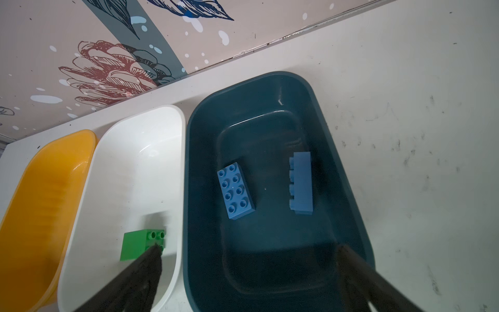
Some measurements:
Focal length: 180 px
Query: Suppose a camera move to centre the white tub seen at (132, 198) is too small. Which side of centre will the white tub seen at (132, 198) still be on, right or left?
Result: left
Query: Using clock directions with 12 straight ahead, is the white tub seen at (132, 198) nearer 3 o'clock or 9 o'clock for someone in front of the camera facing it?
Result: 3 o'clock
